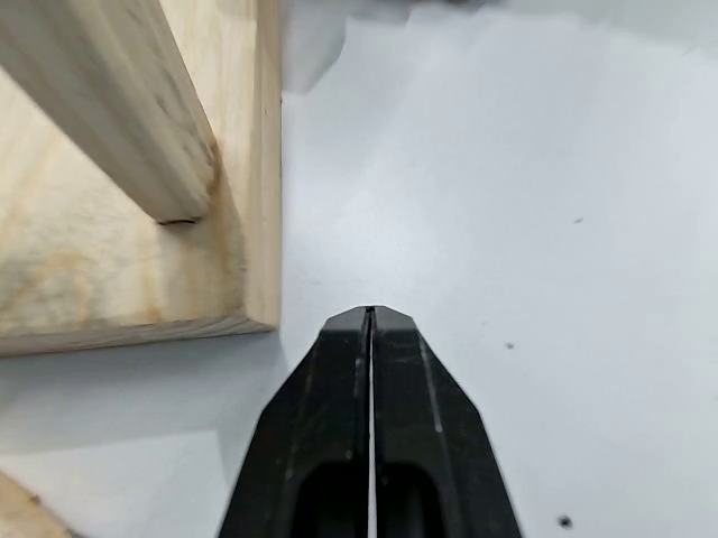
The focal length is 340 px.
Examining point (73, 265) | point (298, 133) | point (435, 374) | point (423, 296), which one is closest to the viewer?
point (435, 374)

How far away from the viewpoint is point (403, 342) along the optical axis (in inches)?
2.85

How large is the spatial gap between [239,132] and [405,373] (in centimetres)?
9.2

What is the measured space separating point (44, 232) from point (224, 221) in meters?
0.05

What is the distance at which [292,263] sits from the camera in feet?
0.42

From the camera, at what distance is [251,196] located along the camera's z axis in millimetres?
101

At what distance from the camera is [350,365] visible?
0.07m

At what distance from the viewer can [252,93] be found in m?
0.12

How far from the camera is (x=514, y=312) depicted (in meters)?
0.12

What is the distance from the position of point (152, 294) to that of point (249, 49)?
9.6 cm

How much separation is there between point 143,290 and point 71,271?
0.073 feet

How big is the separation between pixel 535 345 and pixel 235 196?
4.16 inches

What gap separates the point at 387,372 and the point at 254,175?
7.7 cm

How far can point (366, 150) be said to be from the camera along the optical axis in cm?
14.4

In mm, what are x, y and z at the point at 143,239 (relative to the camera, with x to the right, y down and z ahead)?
(-61, -15, 93)

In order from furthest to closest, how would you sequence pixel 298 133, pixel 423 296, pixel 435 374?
pixel 298 133, pixel 423 296, pixel 435 374

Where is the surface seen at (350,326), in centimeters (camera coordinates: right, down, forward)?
(-0.4, 0.8, 7.8)

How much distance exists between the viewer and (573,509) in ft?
0.32

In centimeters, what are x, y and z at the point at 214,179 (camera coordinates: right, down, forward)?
(-4.4, -3.3, 9.9)

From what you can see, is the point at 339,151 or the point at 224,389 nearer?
the point at 224,389

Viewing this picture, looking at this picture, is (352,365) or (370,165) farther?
(370,165)

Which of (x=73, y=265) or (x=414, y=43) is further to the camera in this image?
(x=414, y=43)

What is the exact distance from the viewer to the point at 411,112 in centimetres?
15.1
